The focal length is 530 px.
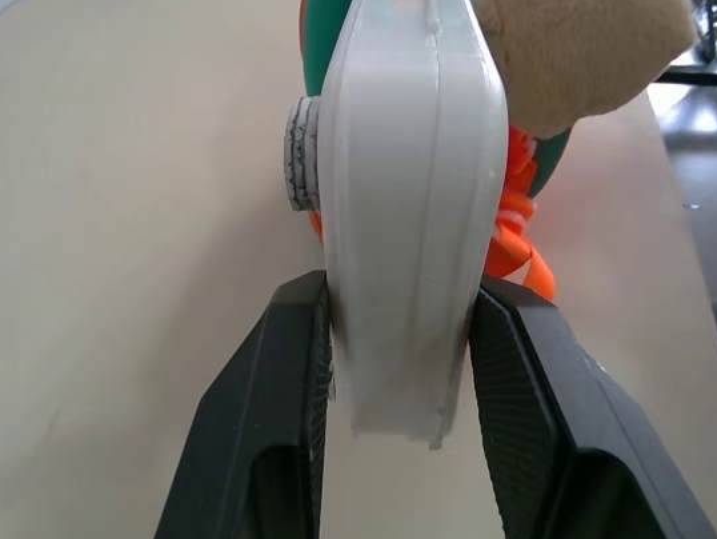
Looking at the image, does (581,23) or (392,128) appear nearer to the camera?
(392,128)

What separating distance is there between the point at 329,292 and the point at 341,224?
15mm

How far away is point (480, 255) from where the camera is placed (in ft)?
0.254

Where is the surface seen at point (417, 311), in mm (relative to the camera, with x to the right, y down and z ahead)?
(9, 7, 83)

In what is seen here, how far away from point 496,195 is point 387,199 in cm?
1.5

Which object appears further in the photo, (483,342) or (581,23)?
(581,23)

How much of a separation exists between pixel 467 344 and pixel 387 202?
31 millimetres

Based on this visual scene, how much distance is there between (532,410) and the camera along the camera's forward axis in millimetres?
63

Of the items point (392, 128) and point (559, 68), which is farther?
point (559, 68)

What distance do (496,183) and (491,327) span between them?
21mm

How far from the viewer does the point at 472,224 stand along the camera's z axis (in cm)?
7.4

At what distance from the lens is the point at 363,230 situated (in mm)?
76

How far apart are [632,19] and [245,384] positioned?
0.148 meters

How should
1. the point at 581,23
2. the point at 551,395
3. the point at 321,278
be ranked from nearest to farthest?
1. the point at 551,395
2. the point at 321,278
3. the point at 581,23

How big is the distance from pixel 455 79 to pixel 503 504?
60mm

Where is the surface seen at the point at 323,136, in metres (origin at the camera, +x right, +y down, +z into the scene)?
(-0.005, -0.019, 0.076)

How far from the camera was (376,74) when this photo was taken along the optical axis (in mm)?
73

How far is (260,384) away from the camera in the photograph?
0.211 feet

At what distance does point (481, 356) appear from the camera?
0.083 meters

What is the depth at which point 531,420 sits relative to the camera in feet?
0.209

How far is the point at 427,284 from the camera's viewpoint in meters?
0.079

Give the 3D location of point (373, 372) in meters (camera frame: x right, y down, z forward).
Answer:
(0.003, 0.018, 0.093)

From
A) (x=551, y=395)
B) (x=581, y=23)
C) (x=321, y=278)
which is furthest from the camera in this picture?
(x=581, y=23)
